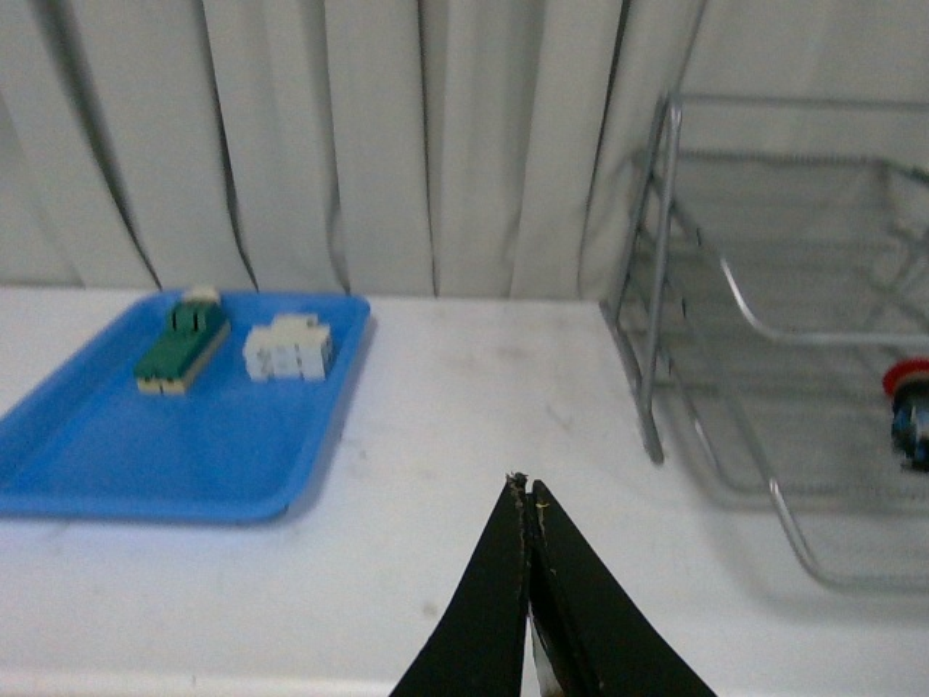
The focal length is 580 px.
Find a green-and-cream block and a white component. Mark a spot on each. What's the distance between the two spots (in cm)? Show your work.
Green-and-cream block: pixel (182, 346), depth ≈ 58.0 cm
White component: pixel (289, 350), depth ≈ 56.8 cm
Difference across the image ≈ 11.2 cm
Depth difference = 58.0 - 56.8 = 1.2 cm
Distance = √(difference across the image² + depth difference²) = √(11.2² + 1.2²) = 11.3 cm
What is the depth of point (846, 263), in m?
0.646
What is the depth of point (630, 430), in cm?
51.8
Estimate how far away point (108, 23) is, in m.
0.545
